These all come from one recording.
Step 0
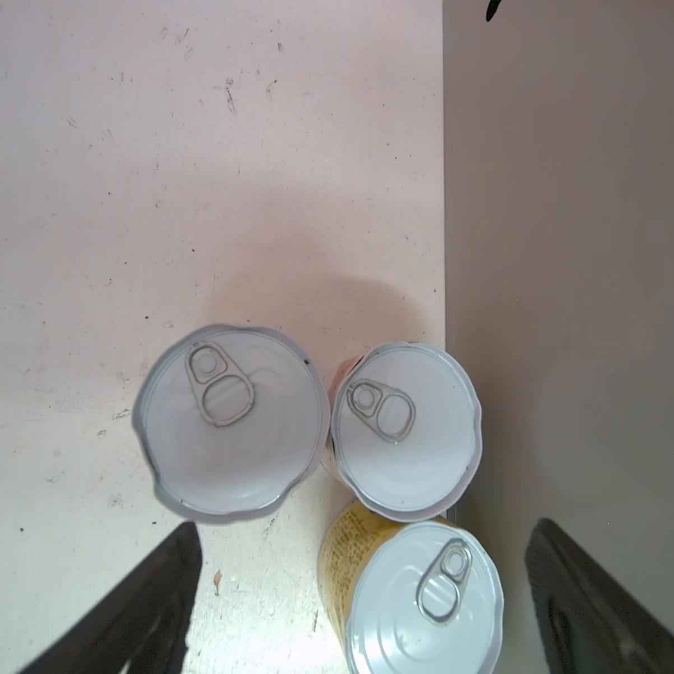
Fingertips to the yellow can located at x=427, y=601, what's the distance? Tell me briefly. 9.4 centimeters from the fingertips.
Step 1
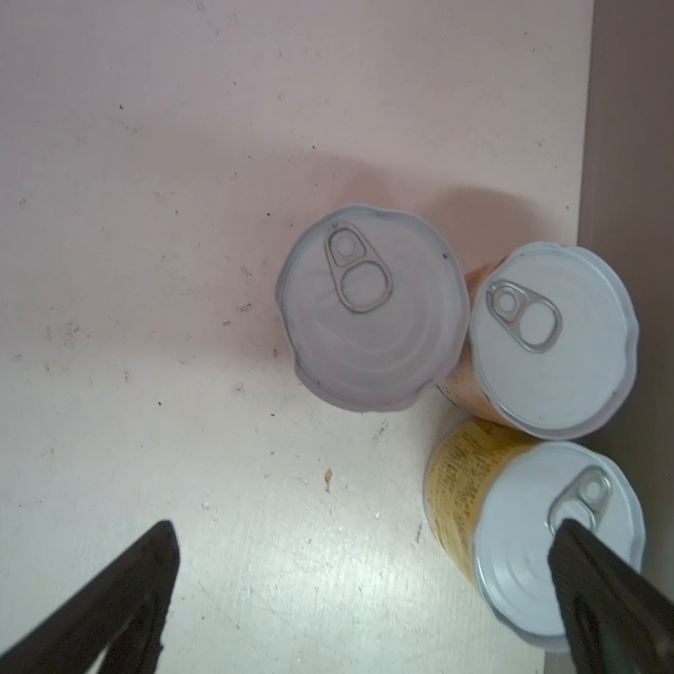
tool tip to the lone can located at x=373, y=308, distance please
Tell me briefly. My estimate: 7.7 centimeters.
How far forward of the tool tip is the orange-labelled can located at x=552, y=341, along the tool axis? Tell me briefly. 7.3 centimeters.
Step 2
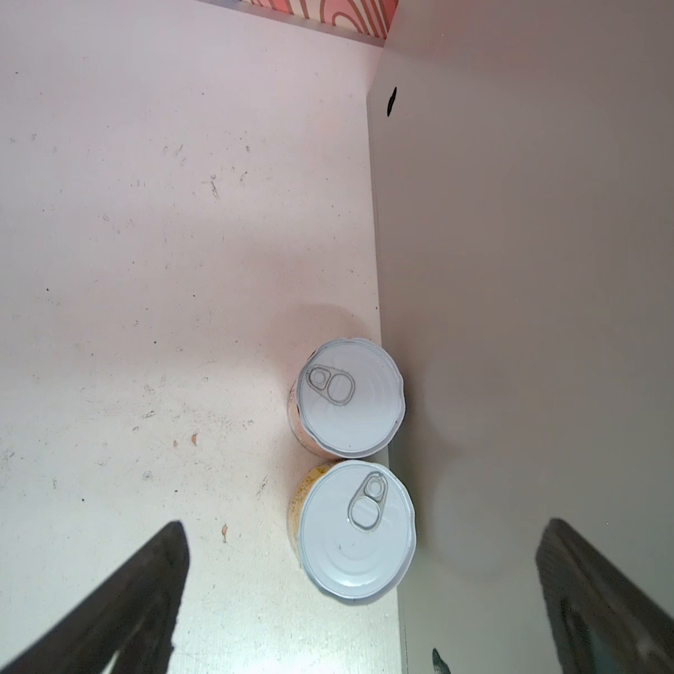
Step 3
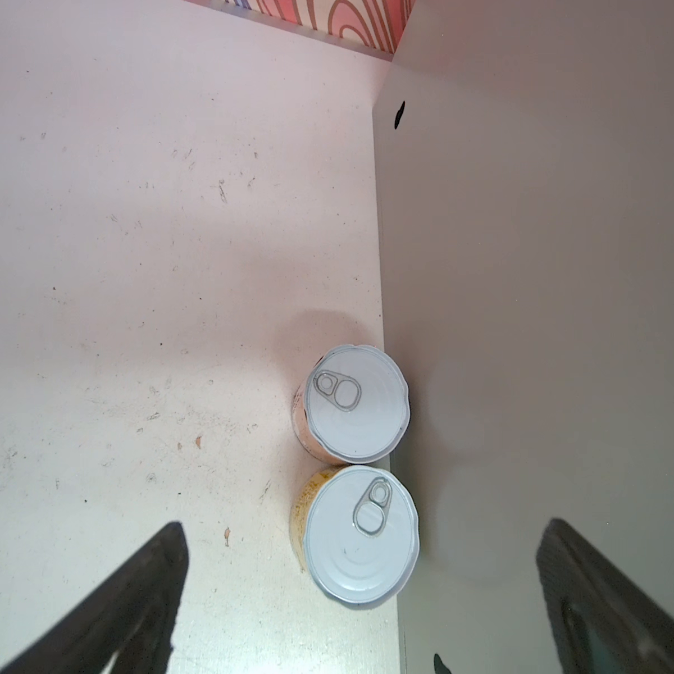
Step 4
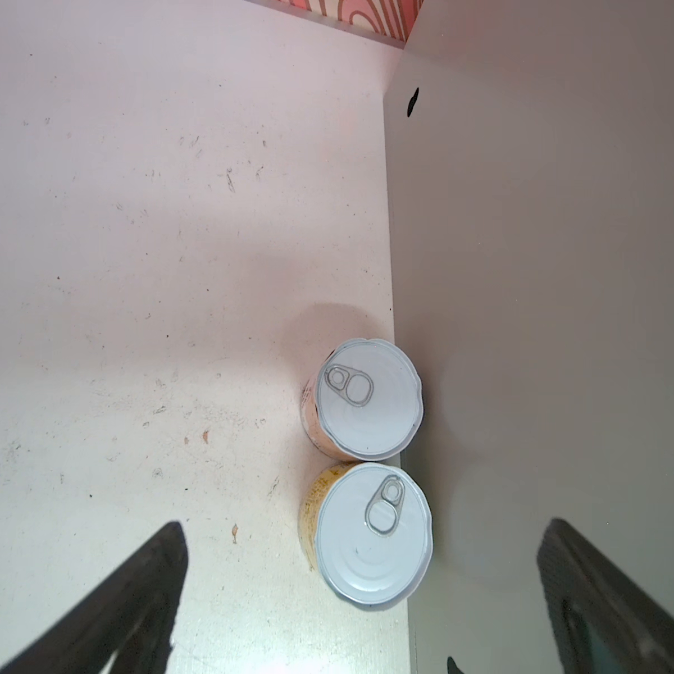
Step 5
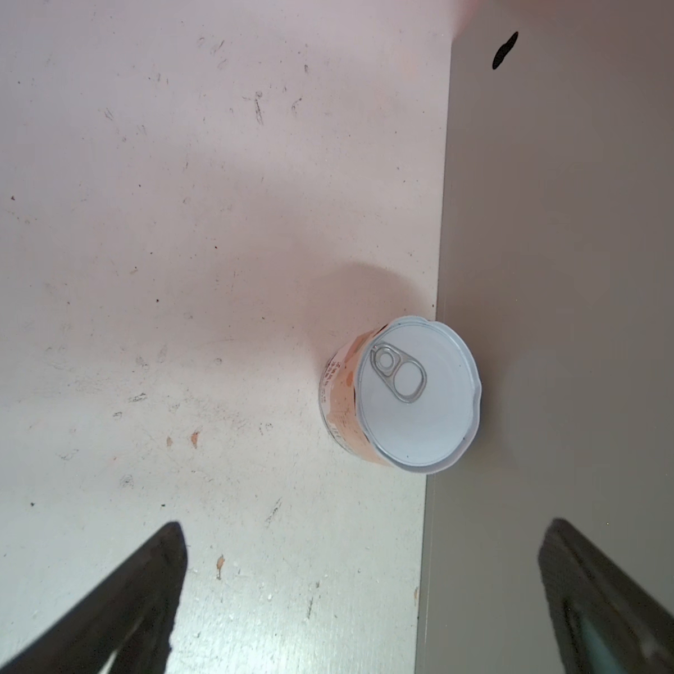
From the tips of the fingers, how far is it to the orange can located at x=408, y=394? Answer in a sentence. Distance is 10.4 centimeters.
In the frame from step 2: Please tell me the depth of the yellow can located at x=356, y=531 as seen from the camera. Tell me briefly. 22.7 centimeters, roughly.
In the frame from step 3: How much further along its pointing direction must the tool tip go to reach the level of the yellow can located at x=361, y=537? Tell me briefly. 9.1 centimeters or so.
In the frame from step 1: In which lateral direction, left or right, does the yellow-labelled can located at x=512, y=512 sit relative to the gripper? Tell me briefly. Confirmed: right.
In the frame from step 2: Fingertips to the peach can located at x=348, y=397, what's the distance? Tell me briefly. Looks like 15.6 centimeters.
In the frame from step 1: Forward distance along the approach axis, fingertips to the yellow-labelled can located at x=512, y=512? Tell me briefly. 4.1 centimeters forward.
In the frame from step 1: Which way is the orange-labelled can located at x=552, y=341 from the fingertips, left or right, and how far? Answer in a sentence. That's 7.9 centimeters to the right.
